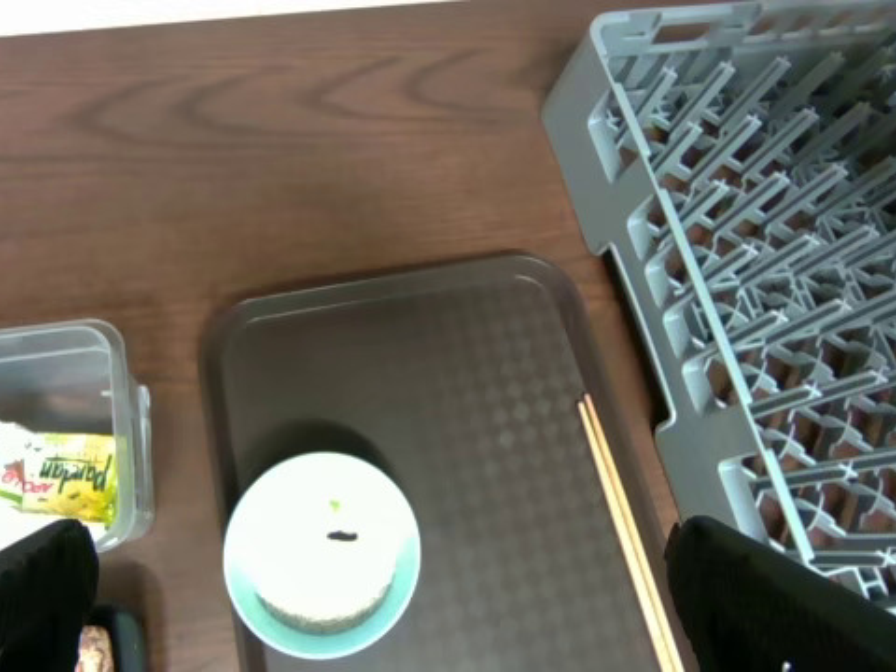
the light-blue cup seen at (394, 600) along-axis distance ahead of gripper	198 millimeters
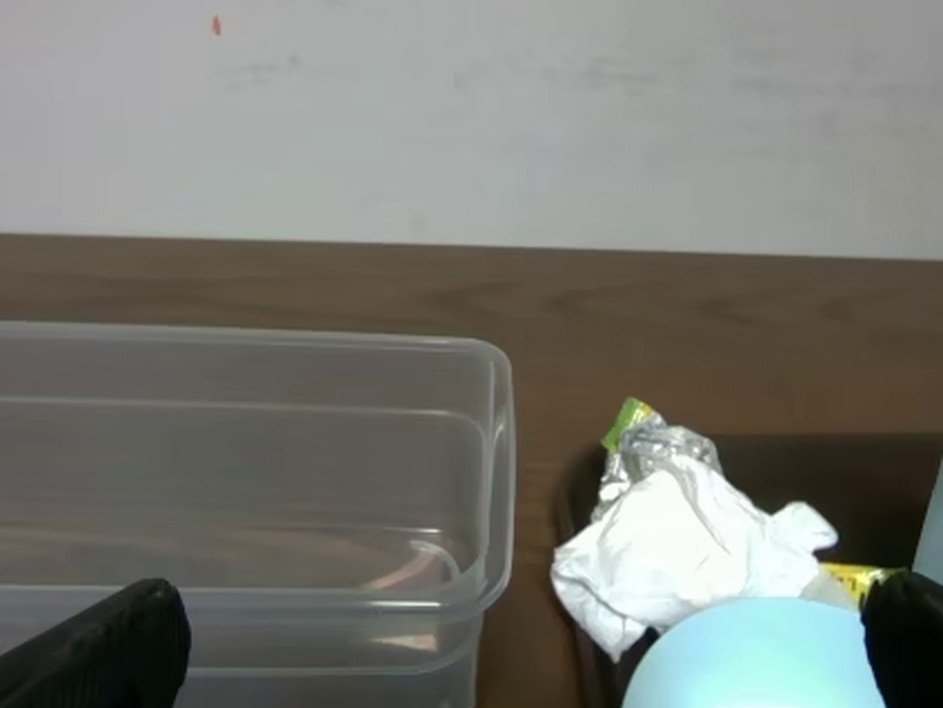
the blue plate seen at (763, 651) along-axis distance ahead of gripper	104 millimeters
